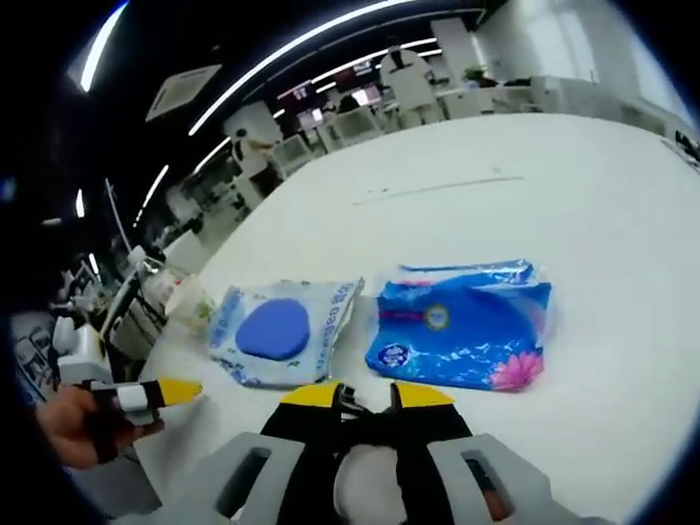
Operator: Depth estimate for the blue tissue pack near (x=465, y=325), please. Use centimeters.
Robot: 15.6 centimeters
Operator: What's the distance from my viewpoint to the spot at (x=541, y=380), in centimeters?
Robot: 10.7 centimeters
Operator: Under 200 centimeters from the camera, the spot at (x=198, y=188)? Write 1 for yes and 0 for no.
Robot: 0
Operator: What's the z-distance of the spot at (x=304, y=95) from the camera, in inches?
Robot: 97.7 inches
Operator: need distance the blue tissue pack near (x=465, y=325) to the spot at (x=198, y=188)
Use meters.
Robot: 4.914 meters
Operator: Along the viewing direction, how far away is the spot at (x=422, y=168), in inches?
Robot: 16.2 inches
